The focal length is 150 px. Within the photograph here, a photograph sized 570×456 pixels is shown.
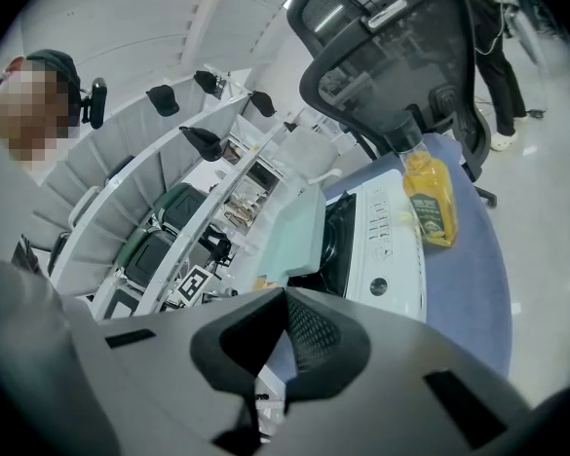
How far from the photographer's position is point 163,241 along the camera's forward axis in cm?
60.3

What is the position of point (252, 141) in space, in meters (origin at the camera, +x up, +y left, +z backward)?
(0.991, 0.377, -1.520)

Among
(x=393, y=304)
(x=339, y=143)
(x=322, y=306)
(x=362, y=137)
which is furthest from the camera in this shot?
(x=339, y=143)

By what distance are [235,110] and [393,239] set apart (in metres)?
1.487

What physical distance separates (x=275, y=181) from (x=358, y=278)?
3858 mm

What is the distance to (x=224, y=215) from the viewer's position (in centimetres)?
386.6

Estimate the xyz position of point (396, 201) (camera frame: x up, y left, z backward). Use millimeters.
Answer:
(39, -171, -192)

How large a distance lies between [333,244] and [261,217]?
1.041 meters

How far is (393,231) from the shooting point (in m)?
0.174

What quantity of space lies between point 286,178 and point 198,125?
946mm

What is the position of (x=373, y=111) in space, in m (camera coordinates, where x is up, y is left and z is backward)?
(0.309, -0.238, -0.289)

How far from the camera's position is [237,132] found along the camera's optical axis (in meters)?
1.394

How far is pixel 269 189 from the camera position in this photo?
12.527ft

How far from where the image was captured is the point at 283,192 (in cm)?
123.1

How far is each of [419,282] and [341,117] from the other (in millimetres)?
410

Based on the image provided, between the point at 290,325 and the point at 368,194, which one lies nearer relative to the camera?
the point at 290,325

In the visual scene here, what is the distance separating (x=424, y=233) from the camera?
0.157 meters

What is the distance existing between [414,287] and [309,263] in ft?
0.451

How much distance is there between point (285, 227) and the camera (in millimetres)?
394

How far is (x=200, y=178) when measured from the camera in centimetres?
347.6

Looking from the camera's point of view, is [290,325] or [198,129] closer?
[290,325]

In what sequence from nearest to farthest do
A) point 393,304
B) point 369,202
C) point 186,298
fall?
1. point 393,304
2. point 186,298
3. point 369,202

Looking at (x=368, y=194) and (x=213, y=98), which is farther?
(x=213, y=98)
